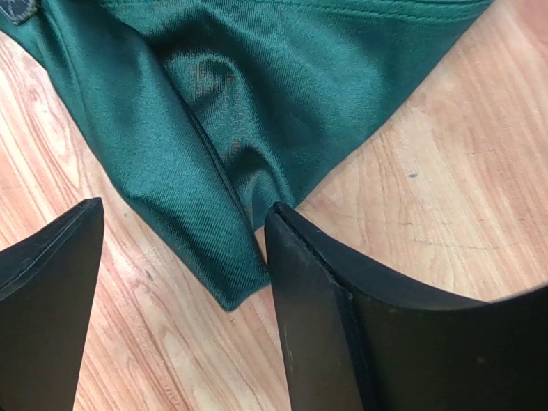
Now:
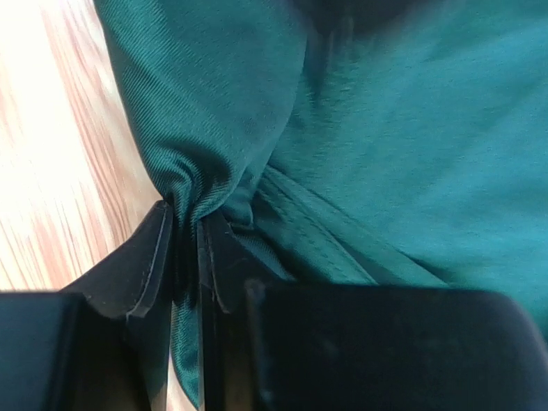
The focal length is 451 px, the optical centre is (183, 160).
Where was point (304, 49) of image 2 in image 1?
out of view
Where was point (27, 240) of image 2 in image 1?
out of view
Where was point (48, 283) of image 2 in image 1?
out of view
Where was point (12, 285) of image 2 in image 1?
out of view
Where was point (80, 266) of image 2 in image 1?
out of view
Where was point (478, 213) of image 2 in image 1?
out of view
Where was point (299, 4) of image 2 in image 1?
out of view
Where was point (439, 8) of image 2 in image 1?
out of view
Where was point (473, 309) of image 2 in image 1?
on the gripper
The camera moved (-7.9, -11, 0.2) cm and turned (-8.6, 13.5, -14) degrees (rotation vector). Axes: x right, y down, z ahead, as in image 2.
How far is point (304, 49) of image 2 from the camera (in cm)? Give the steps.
Same point in image 1: out of view, so can't triangulate
Depth by eye ≈ 14.2 cm
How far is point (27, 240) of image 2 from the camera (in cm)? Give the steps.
Same point in image 1: out of view, so can't triangulate
Depth by eye ≈ 15.7 cm
